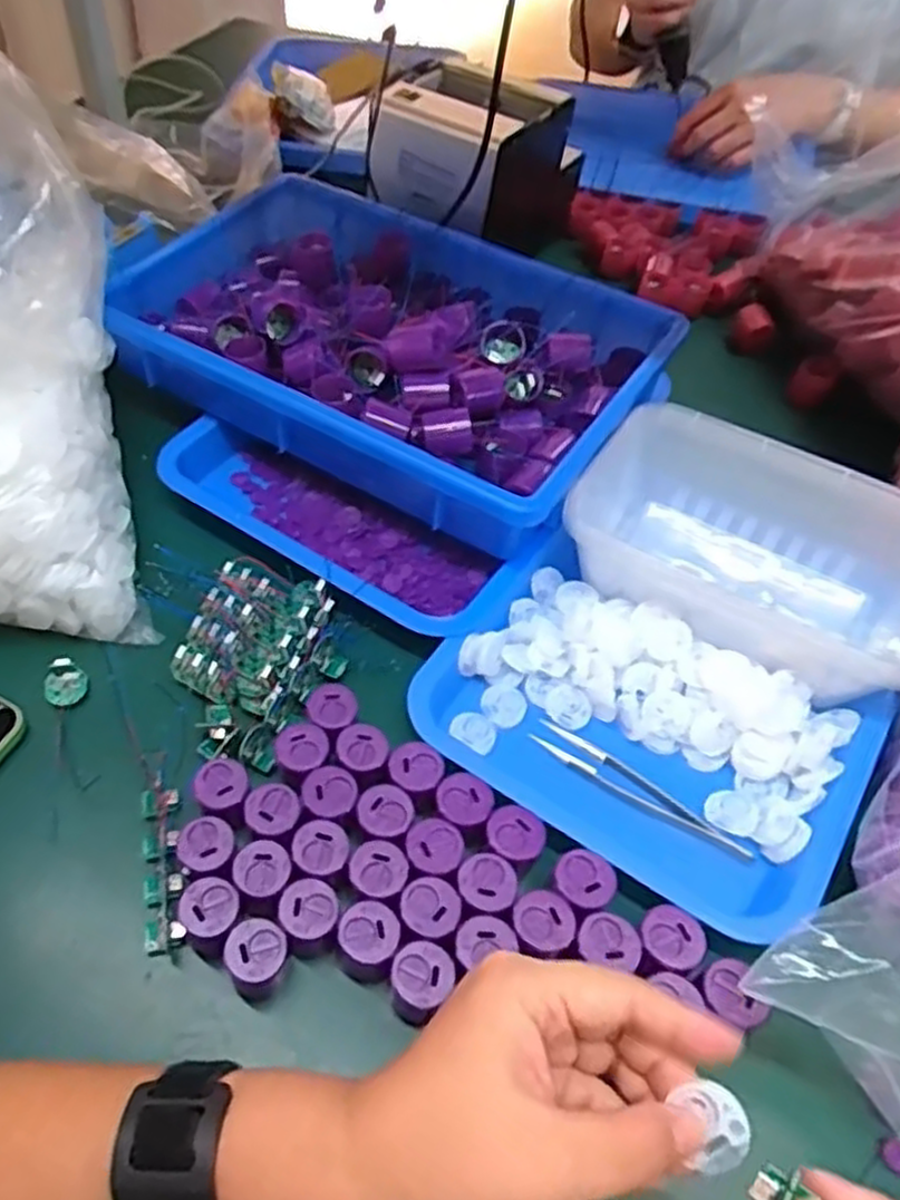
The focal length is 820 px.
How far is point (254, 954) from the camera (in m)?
0.372
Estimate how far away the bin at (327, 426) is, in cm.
61.0
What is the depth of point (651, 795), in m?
0.444
